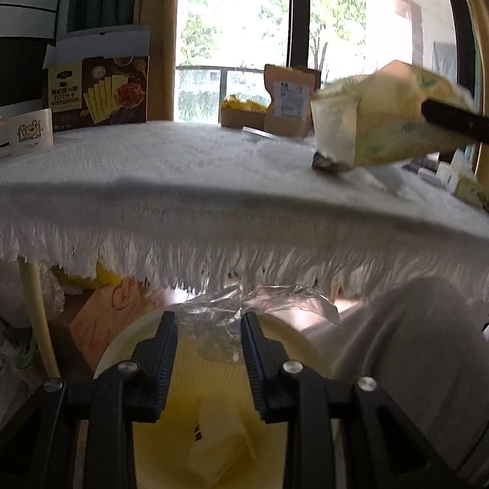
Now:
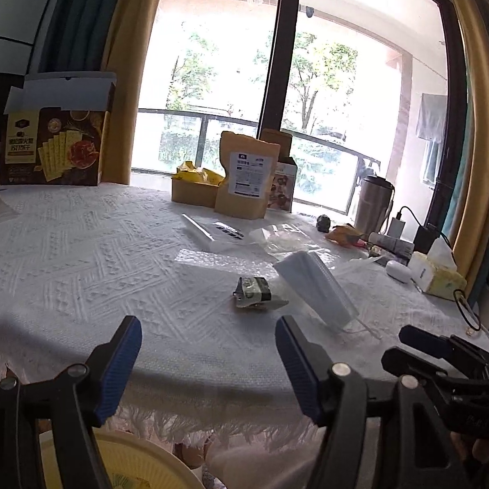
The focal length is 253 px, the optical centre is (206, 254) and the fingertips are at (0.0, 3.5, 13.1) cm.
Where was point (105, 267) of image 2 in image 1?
[197, 153]
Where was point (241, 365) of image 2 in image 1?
[340, 195]
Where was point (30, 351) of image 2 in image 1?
[154, 200]
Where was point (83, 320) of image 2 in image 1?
[202, 174]
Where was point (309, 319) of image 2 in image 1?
[372, 185]
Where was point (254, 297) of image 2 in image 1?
[331, 159]
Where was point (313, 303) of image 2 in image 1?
[372, 172]
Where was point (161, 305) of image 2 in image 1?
[261, 167]
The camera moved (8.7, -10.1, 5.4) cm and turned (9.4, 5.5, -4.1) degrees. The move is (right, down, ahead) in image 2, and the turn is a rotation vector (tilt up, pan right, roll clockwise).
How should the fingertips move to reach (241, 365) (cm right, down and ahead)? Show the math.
Match in image 1: (340, 195)
Lens distortion: too large to triangulate
Estimated depth ≈ 18.9 cm
Right of the camera ≈ 2.8 cm
Down from the camera ≈ 8.9 cm
Offset = (right, down, depth) − fingertips = (2.8, 8.9, 18.9) − (0.0, 3.5, 13.1) = (2.8, 5.4, 5.8) cm
Is that point where the fingertips would close? no
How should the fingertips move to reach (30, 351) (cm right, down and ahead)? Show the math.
Match in image 1: (154, 200)
Lens distortion: too large to triangulate
Estimated depth ≈ 16.9 cm
Right of the camera ≈ -15.4 cm
Down from the camera ≈ 8.5 cm
Offset = (right, down, depth) − fingertips = (-15.4, 8.5, 16.9) − (0.0, 3.5, 13.1) = (-15.4, 5.0, 3.8) cm
Is that point where the fingertips would close? no
